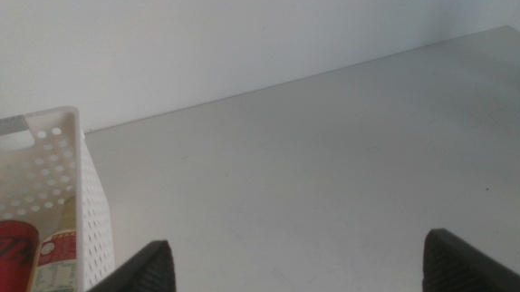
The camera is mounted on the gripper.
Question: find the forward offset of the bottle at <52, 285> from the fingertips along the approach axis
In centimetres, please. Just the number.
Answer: 18.2

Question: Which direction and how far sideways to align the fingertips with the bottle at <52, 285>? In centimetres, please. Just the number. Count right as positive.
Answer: -20.0

